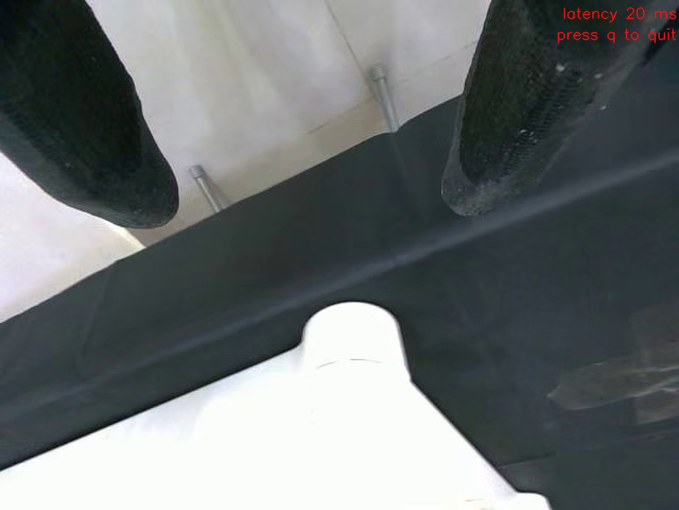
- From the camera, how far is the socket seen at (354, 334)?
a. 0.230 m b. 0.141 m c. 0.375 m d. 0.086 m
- a.
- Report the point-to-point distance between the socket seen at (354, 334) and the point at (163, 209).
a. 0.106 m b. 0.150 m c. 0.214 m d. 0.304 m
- b.
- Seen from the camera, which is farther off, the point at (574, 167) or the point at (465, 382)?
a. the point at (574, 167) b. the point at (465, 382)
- b.
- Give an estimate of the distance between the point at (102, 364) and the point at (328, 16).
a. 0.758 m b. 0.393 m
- a.
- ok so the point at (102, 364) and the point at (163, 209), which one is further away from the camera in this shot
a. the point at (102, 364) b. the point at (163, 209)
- a.
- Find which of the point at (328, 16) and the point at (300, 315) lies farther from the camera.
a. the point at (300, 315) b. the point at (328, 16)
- b.
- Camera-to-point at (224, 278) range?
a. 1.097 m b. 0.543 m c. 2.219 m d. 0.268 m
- d.
